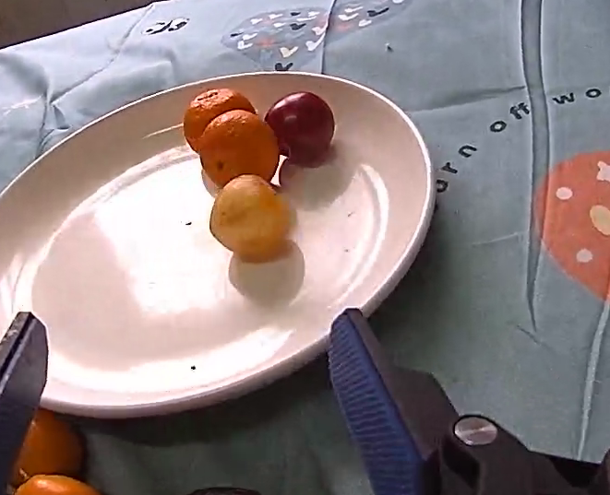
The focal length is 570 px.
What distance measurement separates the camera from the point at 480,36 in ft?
1.211

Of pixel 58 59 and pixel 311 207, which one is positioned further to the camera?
pixel 58 59

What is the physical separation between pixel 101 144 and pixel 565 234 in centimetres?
29.0

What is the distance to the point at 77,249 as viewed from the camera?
310mm

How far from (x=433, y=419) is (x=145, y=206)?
27.2cm

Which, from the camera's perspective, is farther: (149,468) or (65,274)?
(65,274)

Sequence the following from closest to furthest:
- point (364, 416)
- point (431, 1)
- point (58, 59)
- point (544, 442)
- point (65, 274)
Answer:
point (364, 416), point (544, 442), point (65, 274), point (431, 1), point (58, 59)

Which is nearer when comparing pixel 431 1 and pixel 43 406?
pixel 43 406

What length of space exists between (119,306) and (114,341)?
2.3 centimetres

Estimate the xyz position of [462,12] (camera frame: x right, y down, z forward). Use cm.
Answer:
(12.8, -17.4, 39.9)

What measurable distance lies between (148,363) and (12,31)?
1.181 m

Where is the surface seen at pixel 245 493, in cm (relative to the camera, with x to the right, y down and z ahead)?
(-1.6, 8.2, 17.5)

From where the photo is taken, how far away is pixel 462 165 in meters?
0.286

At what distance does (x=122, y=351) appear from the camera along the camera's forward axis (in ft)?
0.812

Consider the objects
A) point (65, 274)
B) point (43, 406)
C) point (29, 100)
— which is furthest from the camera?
point (29, 100)

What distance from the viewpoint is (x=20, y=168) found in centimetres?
39.8

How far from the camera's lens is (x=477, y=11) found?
39.5 cm

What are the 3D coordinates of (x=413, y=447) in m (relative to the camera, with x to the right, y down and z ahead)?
(0.017, 0.030, 0.080)

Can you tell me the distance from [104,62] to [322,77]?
0.301 metres

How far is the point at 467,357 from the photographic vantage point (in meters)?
0.208

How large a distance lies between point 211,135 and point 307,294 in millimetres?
107

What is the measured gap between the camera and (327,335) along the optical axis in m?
0.196

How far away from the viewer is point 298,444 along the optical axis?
0.657 feet
